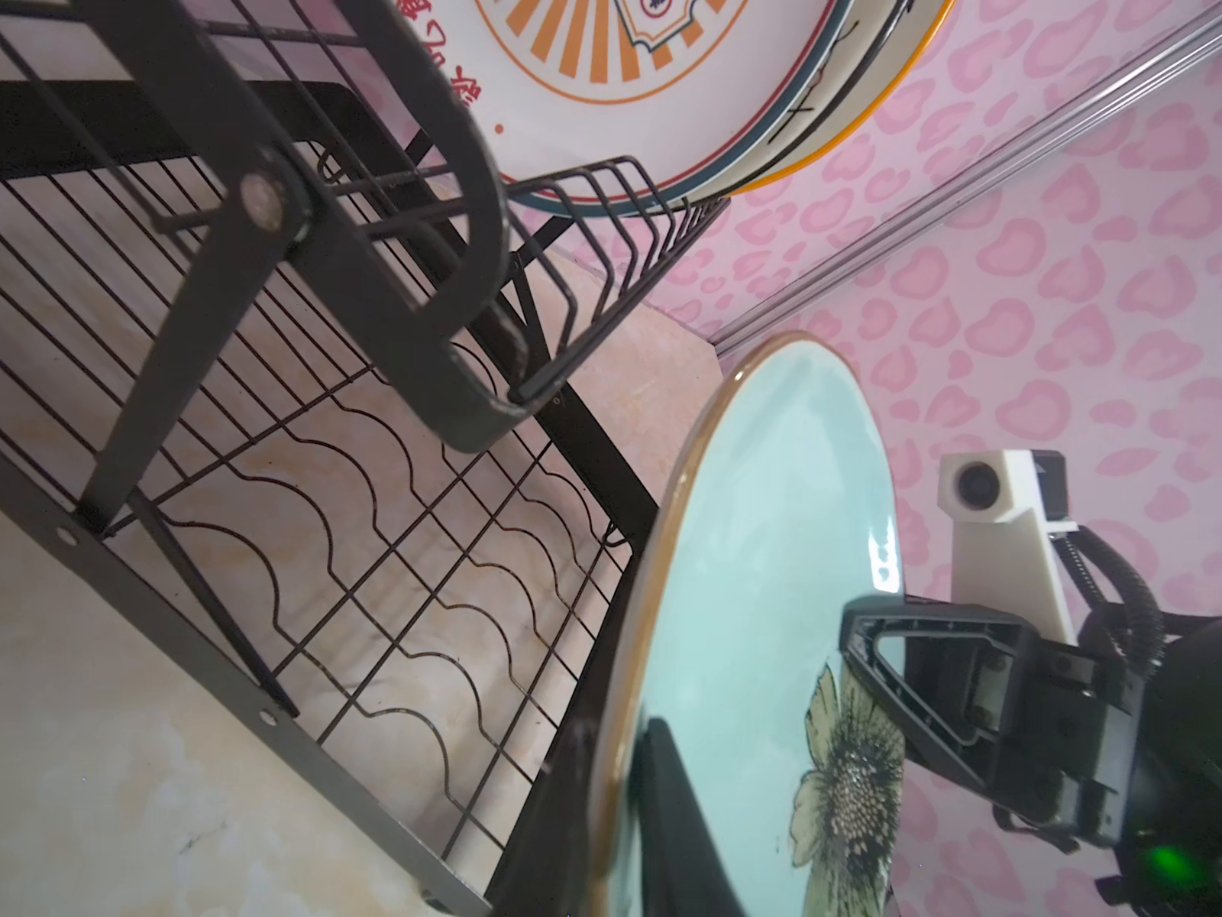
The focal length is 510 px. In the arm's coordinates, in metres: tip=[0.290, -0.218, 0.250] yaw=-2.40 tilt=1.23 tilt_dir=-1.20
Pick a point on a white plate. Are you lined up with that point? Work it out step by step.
White plate: at (583, 81)
Going straight down, the gripper lands at: (214, 808)
Offset right in the picture ≈ -0.026 m (measured parallel to the ground, though from here the point appears right of the landing spot)
Offset up in the picture ≈ 0.198 m
Picture right, in the arm's axes = (cos(yaw), sin(yaw)) = (cos(-2.40), sin(-2.40)) = (-0.737, -0.675)
Picture up, in the arm's axes = (-sin(yaw), cos(yaw)) = (0.675, -0.737)
Move = offset right · picture right + offset up · picture up = -0.026 · (-0.737, -0.675) + 0.198 · (0.675, -0.737) = (0.153, -0.128) m
Goal = tip + move = (0.290, -0.218) + (0.153, -0.128) = (0.443, -0.346) m
Length of the move = √(0.153² + (-0.128)²) = 0.199 m
Lined up (within 0.02 m)? 0.199 ≥ 0.02, so no
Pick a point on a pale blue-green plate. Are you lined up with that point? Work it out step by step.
Pale blue-green plate: at (772, 542)
Going straight down, the gripper lands at: (214, 808)
Offset right in the picture ≈ 0.054 m
Offset up in the picture ≈ 0.054 m
Picture right, in the arm's axes = (cos(yaw), sin(yaw)) = (cos(-2.40), sin(-2.40)) = (-0.737, -0.675)
Picture up, in the arm's axes = (-sin(yaw), cos(yaw)) = (0.675, -0.737)
Move = offset right · picture right + offset up · picture up = 0.054 · (-0.737, -0.675) + 0.054 · (0.675, -0.737) = (-0.003, -0.076) m
Goal = tip + move = (0.290, -0.218) + (-0.003, -0.076) = (0.287, -0.294) m
Length of the move = √((-0.003)² + (-0.076)²) = 0.076 m
Lined up (within 0.02 m)? 0.076 ≥ 0.02, so no
